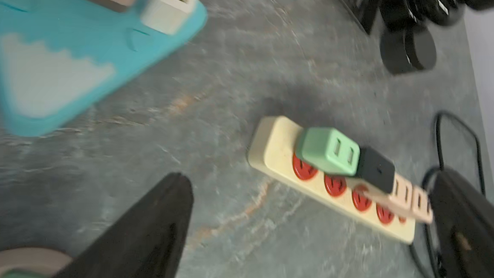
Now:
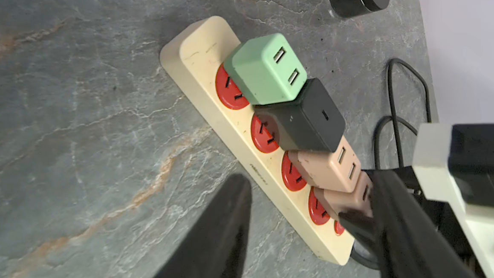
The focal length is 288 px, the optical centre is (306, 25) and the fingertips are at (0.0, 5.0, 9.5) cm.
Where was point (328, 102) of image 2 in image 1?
[380, 160]
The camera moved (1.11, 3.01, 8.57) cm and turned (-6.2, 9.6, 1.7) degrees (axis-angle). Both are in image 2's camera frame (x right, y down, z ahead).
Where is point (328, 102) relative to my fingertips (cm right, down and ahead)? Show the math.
In image 1: (380, 160)
Lens distortion: small, but non-square pixels can throw off triangulation
Estimated depth ≈ 20.4 cm
Right of the camera ≈ 1.5 cm
Down from the camera ≈ 5.2 cm
From the fingertips = (right, down, depth) − fingertips = (1.5, 5.2, 20.4) − (0.0, 5.0, 9.5) = (1.5, 0.2, 10.9) cm
If I closed now, would that point be between the fingertips? no
